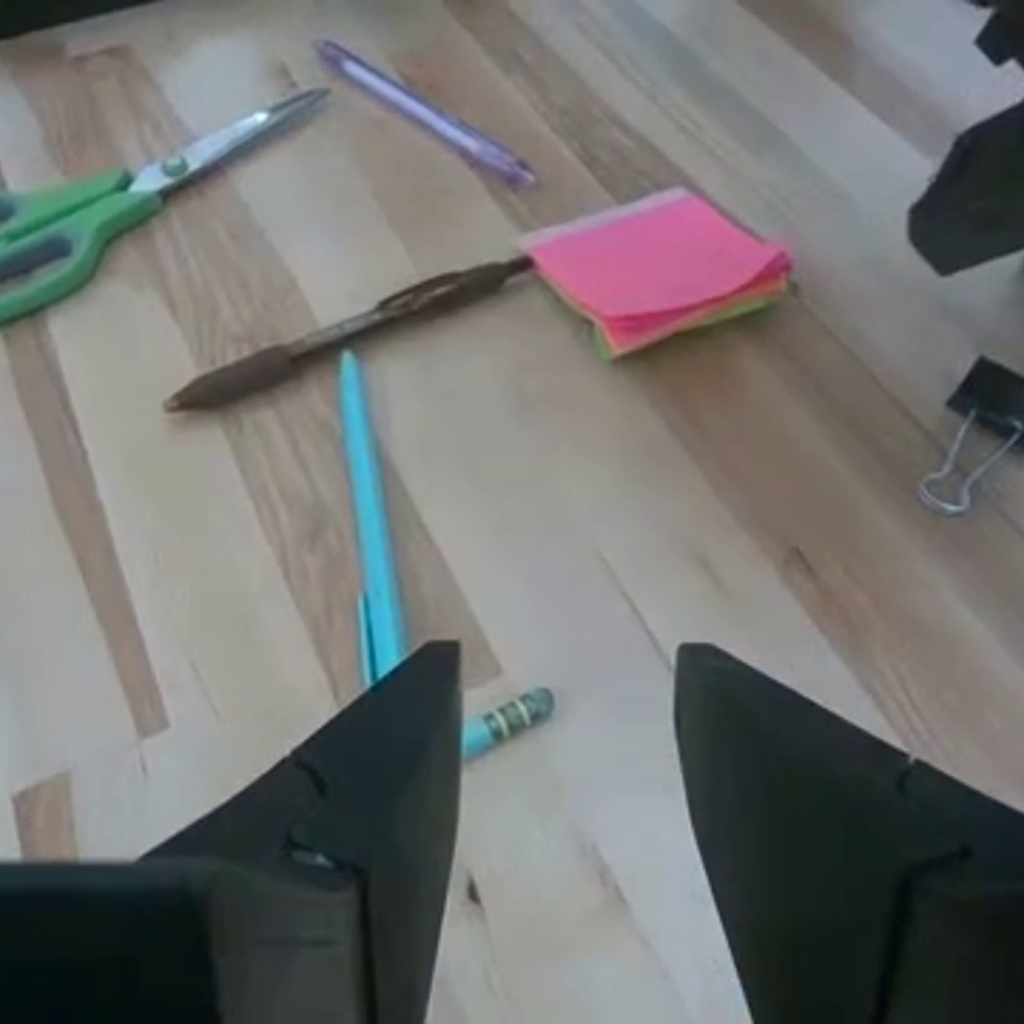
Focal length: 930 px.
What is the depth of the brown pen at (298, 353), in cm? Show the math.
Actual size ≈ 14.2 cm
Endpoints: (166, 409), (526, 259)
Size in pixels = √((526 − 166)² + (409 − 259)²) = 390 px
Depth = focal length × actual size / size in pixels = 930 × 14.2 / 390 = 33.9 cm
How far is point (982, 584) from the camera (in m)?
0.28
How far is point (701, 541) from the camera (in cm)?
28.5
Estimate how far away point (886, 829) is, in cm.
6.3
